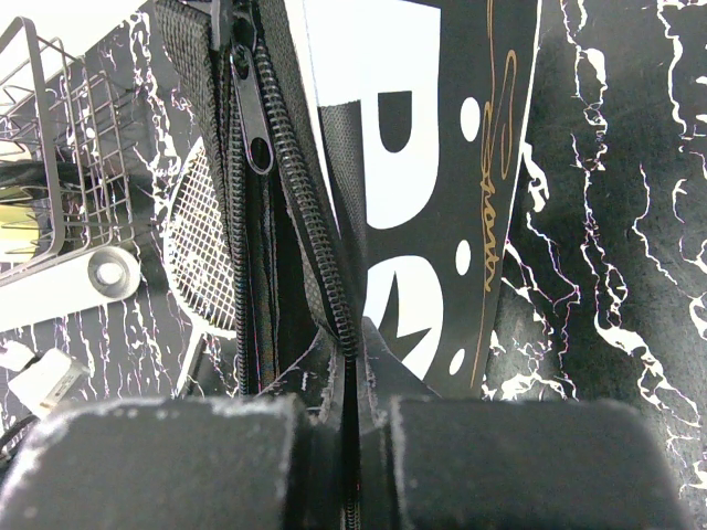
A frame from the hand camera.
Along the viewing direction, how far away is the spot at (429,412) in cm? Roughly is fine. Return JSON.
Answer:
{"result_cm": 3}
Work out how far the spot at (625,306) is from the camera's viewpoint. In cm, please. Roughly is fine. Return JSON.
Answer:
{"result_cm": 29}
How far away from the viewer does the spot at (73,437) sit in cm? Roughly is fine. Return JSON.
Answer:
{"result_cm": 3}
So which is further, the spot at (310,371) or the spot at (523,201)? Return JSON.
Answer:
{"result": "spot at (523,201)"}
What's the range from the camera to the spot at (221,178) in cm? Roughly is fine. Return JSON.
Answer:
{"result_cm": 11}
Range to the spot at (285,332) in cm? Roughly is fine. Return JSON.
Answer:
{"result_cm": 12}
